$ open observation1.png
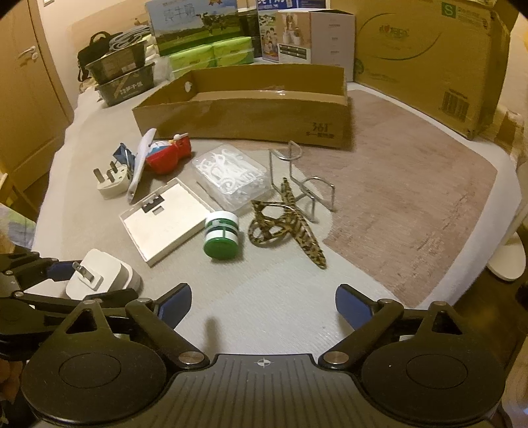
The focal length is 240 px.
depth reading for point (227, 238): 200 millimeters
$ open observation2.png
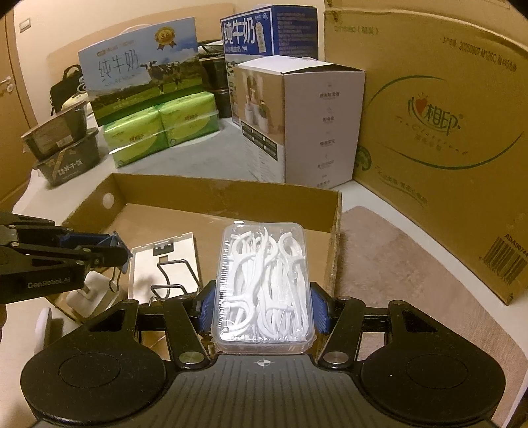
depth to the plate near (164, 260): 280 millimeters
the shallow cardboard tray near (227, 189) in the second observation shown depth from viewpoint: 292 millimeters
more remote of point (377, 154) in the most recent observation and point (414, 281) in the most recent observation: point (377, 154) in the most recent observation
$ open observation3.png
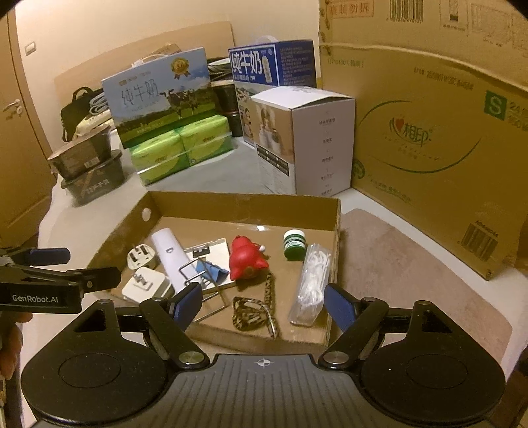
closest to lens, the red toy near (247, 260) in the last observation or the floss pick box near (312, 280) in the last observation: the floss pick box
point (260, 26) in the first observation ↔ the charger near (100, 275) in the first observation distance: 811 millimeters
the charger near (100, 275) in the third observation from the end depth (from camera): 178 millimeters
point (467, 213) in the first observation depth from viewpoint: 220 millimeters
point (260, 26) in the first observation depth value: 590 millimeters
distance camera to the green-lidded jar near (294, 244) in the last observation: 329 millimeters
